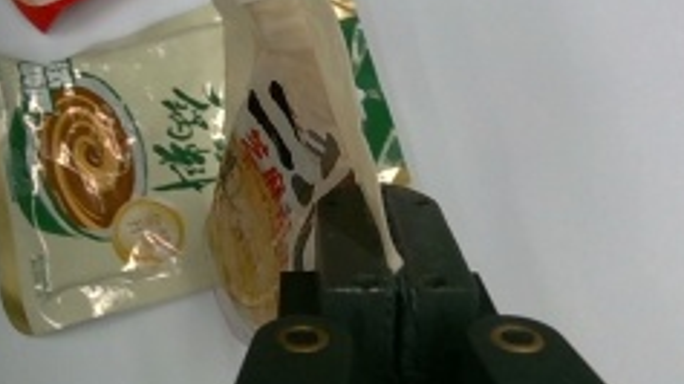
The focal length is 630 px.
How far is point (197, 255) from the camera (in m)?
0.266
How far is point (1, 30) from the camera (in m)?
0.276
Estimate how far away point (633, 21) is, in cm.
34.8
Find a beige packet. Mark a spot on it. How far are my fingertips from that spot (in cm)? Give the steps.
Where the fingertips would meet: pixel (366, 232), depth ≈ 11.2 cm
Beige packet: pixel (93, 128), depth ≈ 25.8 cm
Ahead = object depth - fingertip depth = 25.8 - 11.2 = 14.6 cm
Right of the fingertips ≈ -10.1 cm
Down from the fingertips ≈ -3.4 cm
Straight-line distance = sqrt(ahead^2 + right^2 + down^2) = sqrt(14.6^2 + (-10.1)^2 + (-3.4)^2) = 18.1 cm
